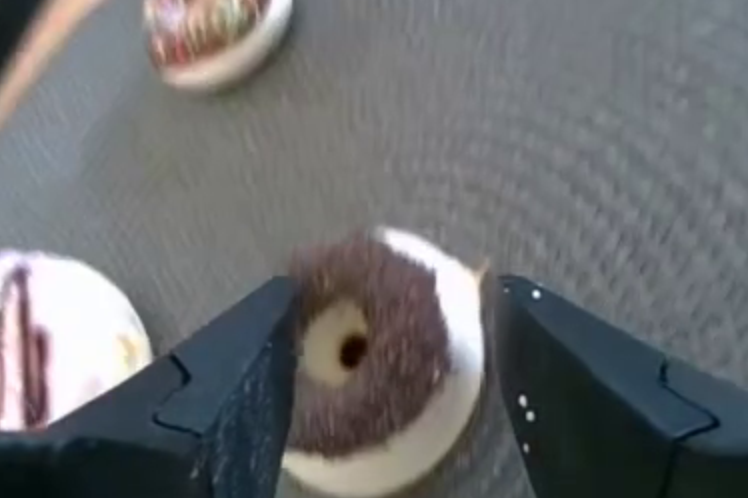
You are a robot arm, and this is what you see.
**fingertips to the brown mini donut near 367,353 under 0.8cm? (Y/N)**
N

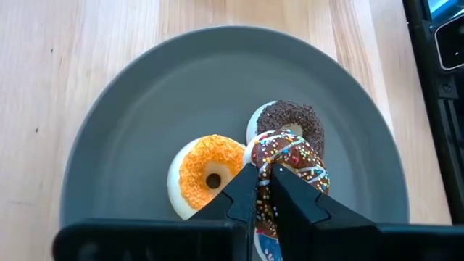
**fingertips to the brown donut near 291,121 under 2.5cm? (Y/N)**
N

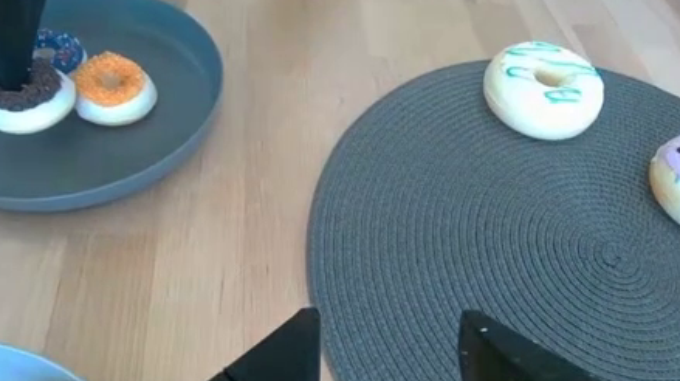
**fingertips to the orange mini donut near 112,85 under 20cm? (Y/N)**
N

